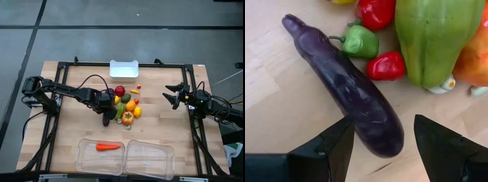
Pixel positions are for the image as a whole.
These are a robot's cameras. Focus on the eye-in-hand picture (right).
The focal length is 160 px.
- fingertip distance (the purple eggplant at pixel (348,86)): 3.6 cm
